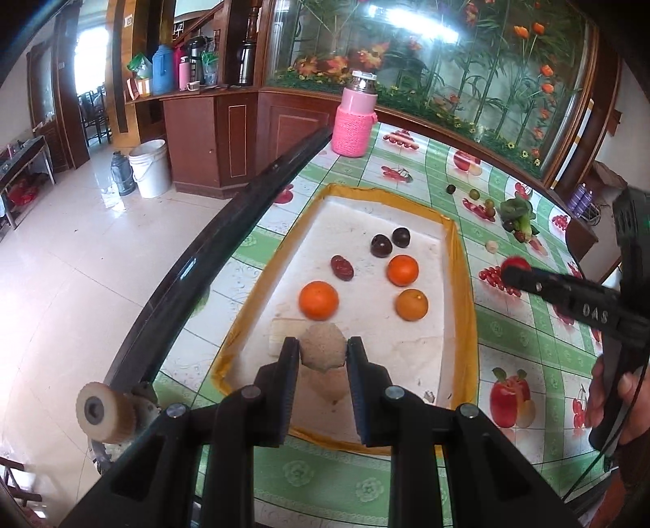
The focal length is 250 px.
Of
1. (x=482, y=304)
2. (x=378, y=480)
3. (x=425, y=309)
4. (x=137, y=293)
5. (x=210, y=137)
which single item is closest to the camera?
(x=378, y=480)

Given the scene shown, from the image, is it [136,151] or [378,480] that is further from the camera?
[136,151]

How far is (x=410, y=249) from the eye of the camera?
31.2 centimetres

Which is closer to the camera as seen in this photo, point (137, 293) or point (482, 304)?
point (482, 304)

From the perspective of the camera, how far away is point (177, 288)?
0.713 feet

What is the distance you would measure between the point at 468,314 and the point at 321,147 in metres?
0.440

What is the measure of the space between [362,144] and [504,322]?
16.27 inches

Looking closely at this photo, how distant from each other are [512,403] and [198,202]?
175.4cm

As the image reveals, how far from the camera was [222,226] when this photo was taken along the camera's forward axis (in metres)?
0.279

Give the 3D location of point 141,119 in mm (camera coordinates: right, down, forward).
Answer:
(-1324, -1183, 1190)

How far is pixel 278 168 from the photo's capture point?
384 mm

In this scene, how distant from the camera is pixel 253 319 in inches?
8.12

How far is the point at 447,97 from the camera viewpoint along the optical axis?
0.926m

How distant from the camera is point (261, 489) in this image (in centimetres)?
13.0

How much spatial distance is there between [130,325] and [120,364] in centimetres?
100.5

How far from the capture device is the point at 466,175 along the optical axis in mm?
532

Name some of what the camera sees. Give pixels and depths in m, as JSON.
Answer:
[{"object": "beige round fruit", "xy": [323, 351], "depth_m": 0.117}, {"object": "red date", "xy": [341, 268], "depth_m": 0.256}, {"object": "pink knitted flask", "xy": [352, 120], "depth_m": 0.402}]

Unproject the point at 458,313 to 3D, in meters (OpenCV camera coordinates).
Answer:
(0.140, 0.035, 0.227)
